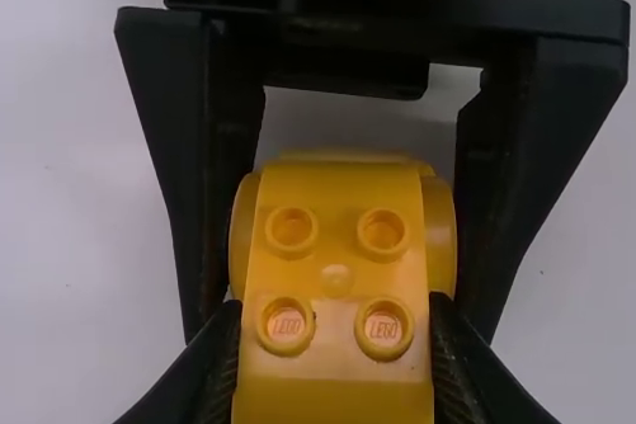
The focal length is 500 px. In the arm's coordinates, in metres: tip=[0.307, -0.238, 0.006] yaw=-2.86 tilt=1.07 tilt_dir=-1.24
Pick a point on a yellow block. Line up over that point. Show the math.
Yellow block: at (339, 390)
Spot straight below the gripper: (333, 326)
Error right in the picture ≈ 0.002 m
Error up in the picture ≈ -0.013 m
Picture right, in the arm's axes = (cos(yaw), sin(yaw)) = (cos(-2.86), sin(-2.86)) = (-0.961, -0.278)
Picture up, in the arm's axes = (-sin(yaw), cos(yaw)) = (0.278, -0.961)
Move = error right × picture right + error up × picture up = 0.002 × (-0.961, -0.278) + (-0.013) × (0.278, -0.961) = (-0.006, 0.012) m
Target = tip + move = (0.307, -0.238) + (-0.006, 0.012) = (0.301, -0.226) m
Length of the move = √((-0.006)² + 0.012²) = 0.013 m
Lined up to begin with (within 0.02 m)? 0.013 < 0.02, so yes
